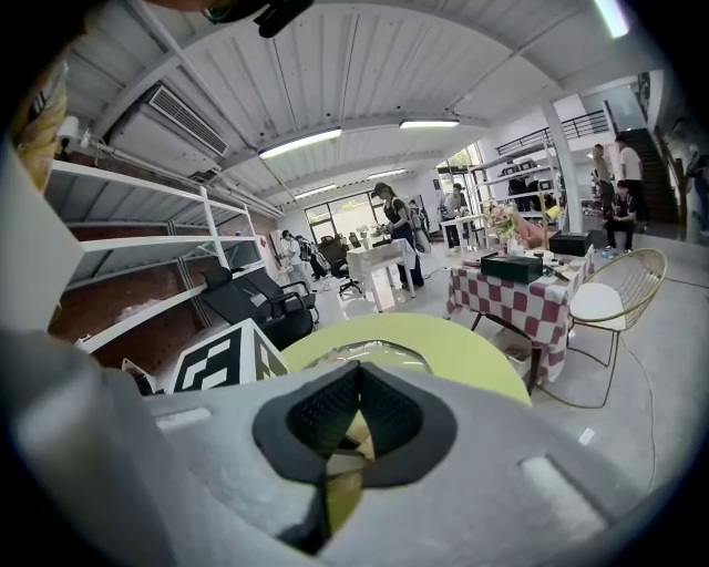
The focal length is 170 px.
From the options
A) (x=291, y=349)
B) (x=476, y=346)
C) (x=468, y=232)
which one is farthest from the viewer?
(x=468, y=232)

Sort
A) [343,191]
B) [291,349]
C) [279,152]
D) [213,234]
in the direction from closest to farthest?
[291,349] < [213,234] < [279,152] < [343,191]

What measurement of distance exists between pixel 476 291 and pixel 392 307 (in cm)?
138.2

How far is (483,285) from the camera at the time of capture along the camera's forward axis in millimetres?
718

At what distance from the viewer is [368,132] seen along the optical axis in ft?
8.634

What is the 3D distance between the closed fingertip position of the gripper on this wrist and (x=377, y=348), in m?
0.306

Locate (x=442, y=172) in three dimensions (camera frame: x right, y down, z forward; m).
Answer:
(2.612, -3.268, 4.382)

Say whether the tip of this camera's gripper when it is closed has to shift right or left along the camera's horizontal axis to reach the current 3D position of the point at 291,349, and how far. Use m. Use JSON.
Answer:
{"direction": "left", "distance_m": 0.196}

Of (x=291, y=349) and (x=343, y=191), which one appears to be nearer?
(x=291, y=349)

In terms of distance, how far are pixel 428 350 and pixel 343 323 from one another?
292 mm

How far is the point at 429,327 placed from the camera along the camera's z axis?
40.4cm

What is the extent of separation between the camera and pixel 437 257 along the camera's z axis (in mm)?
3617

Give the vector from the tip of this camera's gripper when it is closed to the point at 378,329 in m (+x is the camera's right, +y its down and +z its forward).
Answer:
(0.064, 0.093, 0.355)

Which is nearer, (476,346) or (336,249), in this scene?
(476,346)

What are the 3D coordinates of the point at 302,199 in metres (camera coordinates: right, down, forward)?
(-1.595, -2.266, 4.505)

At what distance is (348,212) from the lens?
4.644 metres

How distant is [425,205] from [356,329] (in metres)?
5.380

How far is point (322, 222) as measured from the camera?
15.213 ft

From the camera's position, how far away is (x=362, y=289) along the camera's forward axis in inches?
110.39

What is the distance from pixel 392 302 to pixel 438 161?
15.874ft

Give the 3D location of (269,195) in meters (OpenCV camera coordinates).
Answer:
(-2.268, -2.121, 3.790)

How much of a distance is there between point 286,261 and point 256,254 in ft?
4.235

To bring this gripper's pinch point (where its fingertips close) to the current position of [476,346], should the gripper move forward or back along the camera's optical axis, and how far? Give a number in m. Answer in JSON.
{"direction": "forward", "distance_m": 0.184}

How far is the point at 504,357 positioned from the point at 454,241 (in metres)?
4.009

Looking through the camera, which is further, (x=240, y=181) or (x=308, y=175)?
(x=308, y=175)

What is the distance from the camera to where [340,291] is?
3.217m

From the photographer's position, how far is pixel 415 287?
8.117ft
